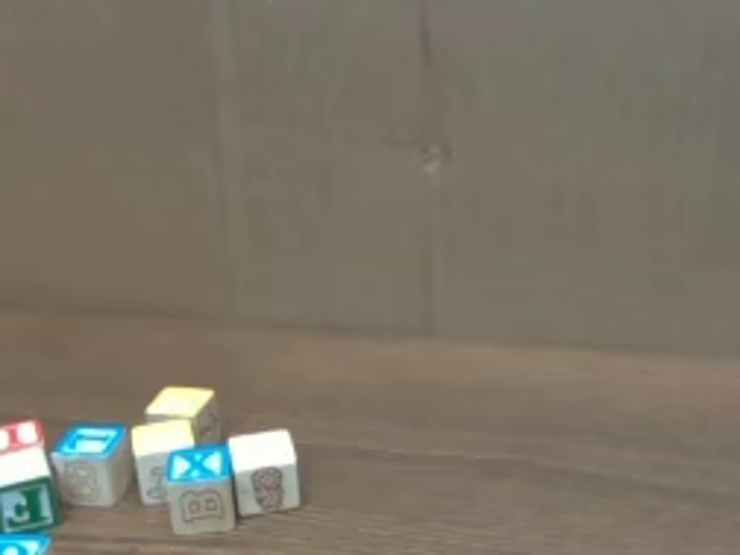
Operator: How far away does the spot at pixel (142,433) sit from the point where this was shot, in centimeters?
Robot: 48.1
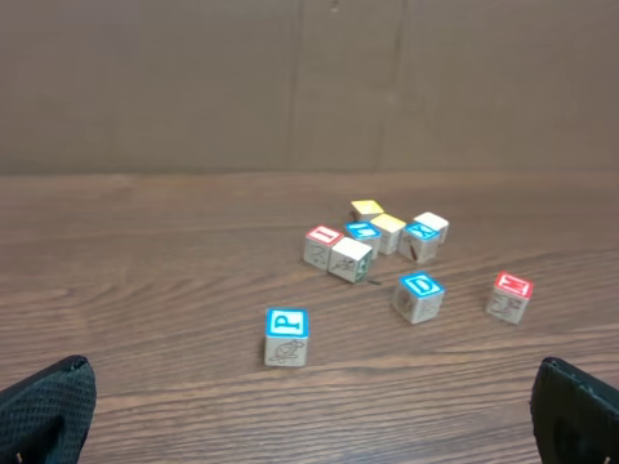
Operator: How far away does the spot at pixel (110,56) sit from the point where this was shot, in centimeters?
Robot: 51.1
